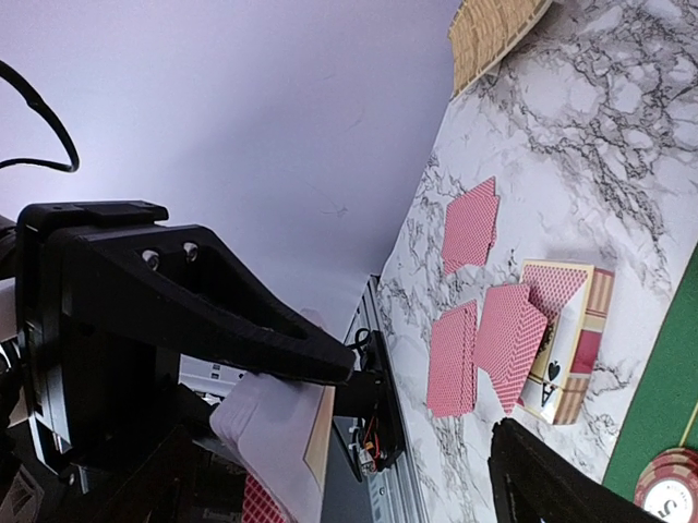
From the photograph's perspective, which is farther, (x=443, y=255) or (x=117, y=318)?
(x=443, y=255)

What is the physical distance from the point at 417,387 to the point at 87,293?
14.09 inches

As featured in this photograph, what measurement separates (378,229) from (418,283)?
169 mm

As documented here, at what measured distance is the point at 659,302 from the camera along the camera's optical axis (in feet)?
0.45

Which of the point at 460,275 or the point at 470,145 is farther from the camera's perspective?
the point at 470,145

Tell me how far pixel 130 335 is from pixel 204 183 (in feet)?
1.58

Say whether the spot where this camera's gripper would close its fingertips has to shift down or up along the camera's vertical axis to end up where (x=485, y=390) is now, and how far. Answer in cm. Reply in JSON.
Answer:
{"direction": "down", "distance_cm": 5.1}

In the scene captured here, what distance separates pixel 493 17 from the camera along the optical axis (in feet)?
1.07

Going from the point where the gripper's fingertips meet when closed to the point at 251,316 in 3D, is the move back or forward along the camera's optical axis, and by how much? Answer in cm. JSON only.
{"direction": "forward", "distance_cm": 2.3}

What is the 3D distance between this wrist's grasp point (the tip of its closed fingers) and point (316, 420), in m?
0.01

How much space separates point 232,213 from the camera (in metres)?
0.55

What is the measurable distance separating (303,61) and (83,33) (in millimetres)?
322

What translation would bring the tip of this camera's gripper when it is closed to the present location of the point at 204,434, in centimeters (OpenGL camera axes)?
(-5.3, -1.5, -3.3)

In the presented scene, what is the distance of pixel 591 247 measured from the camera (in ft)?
0.63

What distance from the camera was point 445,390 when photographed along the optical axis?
32.0cm

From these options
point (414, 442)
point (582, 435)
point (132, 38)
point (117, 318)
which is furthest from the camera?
point (132, 38)

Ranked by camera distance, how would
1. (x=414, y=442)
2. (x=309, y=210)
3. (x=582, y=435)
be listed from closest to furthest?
(x=582, y=435)
(x=414, y=442)
(x=309, y=210)

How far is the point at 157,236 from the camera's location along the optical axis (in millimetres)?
106

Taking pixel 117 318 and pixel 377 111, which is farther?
pixel 377 111

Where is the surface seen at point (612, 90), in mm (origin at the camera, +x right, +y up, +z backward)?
(177, 109, -183)

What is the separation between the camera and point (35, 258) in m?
0.08

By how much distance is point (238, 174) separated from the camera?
1.706 feet

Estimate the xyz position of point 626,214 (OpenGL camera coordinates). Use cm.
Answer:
(16.2, 2.5, -16.9)

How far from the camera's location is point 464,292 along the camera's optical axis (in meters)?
0.34

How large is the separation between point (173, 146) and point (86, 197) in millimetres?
186

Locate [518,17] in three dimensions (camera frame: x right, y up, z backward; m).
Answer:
(0.174, 0.235, -0.286)

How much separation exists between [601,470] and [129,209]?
249 millimetres
